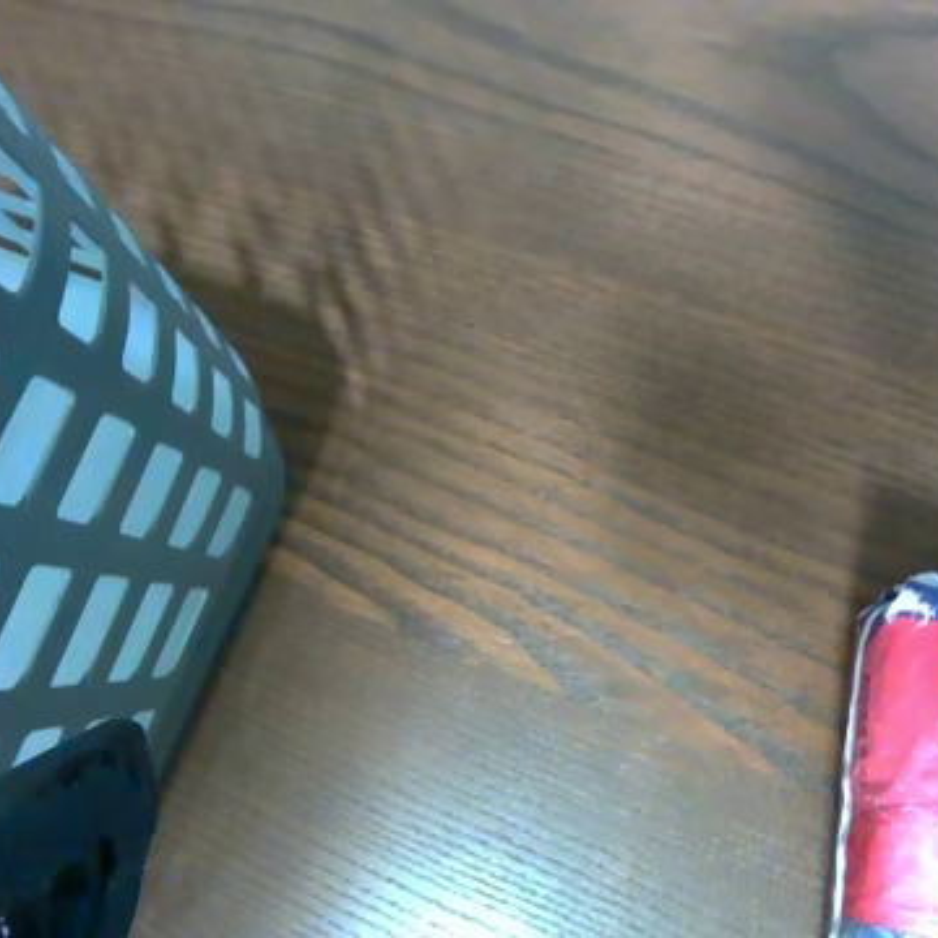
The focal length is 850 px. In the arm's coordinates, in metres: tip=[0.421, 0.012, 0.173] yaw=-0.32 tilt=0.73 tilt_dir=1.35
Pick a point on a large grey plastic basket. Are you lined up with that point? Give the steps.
Large grey plastic basket: at (3, 470)
Spot straight below the gripper: (606, 728)
Gap right in the image ≈ -0.104 m
Gap up in the image ≈ 0.046 m
Image right, in the arm's axes = (cos(yaw), sin(yaw)) = (cos(-0.32), sin(-0.32)) = (0.949, -0.315)
Image up, in the arm's axes = (-sin(yaw), cos(yaw)) = (0.315, 0.949)
Move = gap right × image right + gap up × image up = -0.104 × (0.949, -0.315) + 0.046 × (0.315, 0.949) = (-0.084, 0.076) m
Goal = tip + move = (0.421, 0.012) + (-0.084, 0.076) = (0.337, 0.088) m
Length of the move = √((-0.084)² + 0.076²) = 0.113 m
Lined up (within 0.02 m)? 0.113 ≥ 0.02, so no
